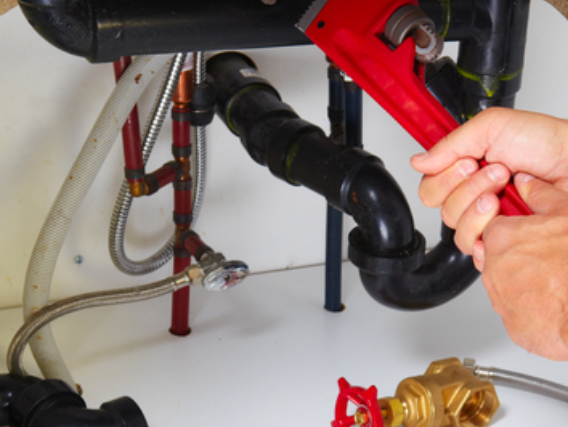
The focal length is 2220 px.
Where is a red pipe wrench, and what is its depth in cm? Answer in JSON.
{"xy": [382, 60], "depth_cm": 165.1}
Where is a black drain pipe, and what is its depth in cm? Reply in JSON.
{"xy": [124, 12], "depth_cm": 164.7}
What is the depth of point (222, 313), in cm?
210.7
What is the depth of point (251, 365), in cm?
202.0
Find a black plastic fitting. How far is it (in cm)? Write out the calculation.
Location: (342, 188)
Opposite edges: (210, 60), (448, 297)
Span in the image = √((448 − 210)² + (297 − 60)²) = 336 px
Real span ≈ 27.4 cm
Distance = focal length × real span ÷ span in the image = 2220 × 27.4 ÷ 336 = 181.0 cm
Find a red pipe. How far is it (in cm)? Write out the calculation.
Location: (182, 198)
Opposite edges: (178, 336), (185, 69)
Span in the image = √((185 − 178)² + (336 − 69)²) = 267 px
Real span ≈ 23.4 cm
Distance = focal length × real span ÷ span in the image = 2220 × 23.4 ÷ 267 = 194.6 cm
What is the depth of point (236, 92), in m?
1.874
